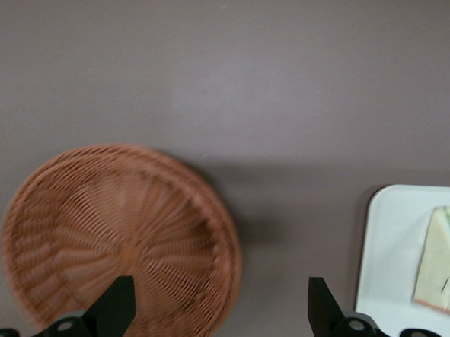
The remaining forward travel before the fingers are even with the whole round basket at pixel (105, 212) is 0.226 m.
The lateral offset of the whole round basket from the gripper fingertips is 0.172 m left.
